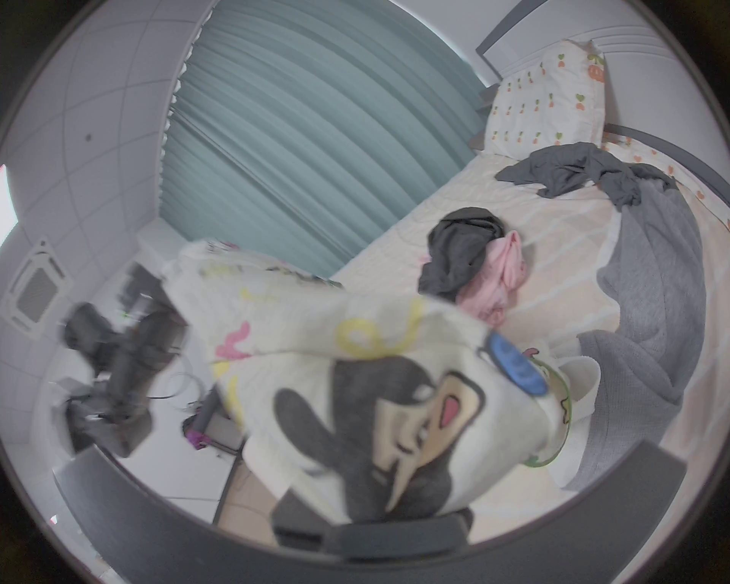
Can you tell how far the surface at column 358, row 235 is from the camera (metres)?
1.671 metres

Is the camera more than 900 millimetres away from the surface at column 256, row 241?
yes

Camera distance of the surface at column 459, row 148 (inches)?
42.6 inches

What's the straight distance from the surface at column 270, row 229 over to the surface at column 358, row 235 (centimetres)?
91.2 centimetres

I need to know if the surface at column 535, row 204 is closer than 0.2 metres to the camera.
no

